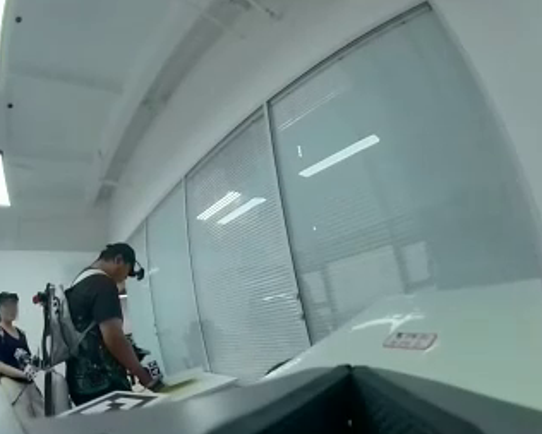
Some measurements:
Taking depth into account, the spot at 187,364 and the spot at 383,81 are 2.39 meters apart.
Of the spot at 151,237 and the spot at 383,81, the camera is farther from the spot at 151,237.
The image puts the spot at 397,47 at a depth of 0.97 meters.
